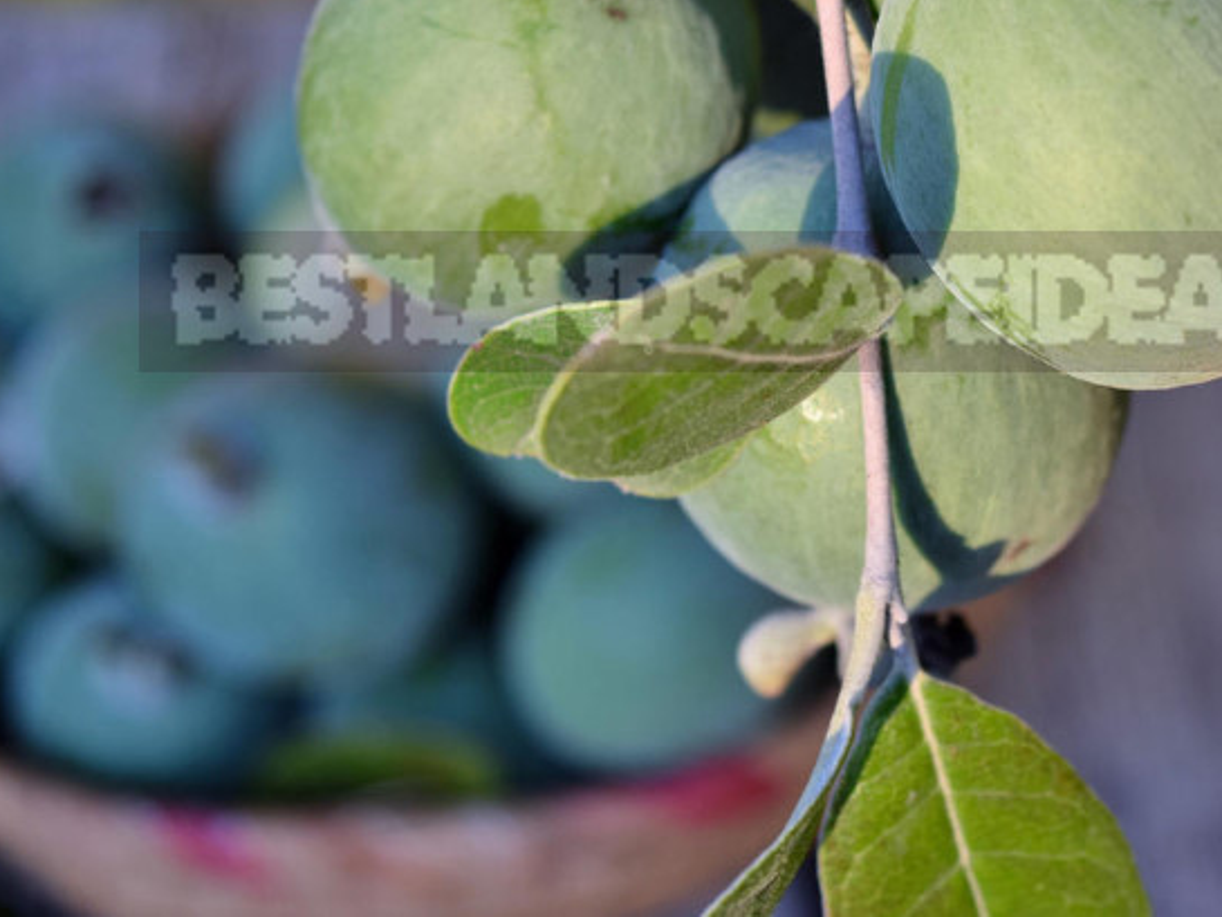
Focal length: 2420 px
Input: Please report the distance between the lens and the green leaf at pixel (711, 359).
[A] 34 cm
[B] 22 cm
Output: B
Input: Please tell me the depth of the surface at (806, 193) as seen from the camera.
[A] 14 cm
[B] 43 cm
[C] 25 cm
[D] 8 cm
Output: C
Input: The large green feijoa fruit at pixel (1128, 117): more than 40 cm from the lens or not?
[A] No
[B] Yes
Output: A
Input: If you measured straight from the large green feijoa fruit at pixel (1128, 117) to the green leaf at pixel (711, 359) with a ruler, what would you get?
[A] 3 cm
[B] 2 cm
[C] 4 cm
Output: C
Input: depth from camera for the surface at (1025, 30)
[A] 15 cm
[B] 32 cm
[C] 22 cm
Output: C
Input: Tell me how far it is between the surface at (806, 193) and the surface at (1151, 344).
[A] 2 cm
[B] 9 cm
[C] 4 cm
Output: C
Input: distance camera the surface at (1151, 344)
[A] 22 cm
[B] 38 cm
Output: A
